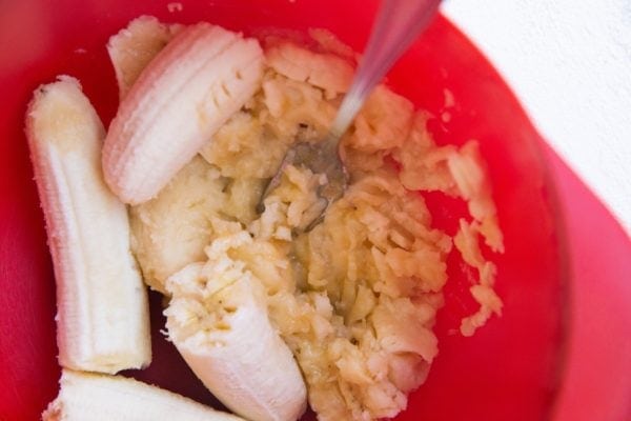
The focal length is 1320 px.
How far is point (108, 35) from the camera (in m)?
0.458
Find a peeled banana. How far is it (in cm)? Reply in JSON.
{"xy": [85, 236], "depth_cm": 45.0}
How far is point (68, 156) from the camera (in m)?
0.449
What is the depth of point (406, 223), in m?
0.469
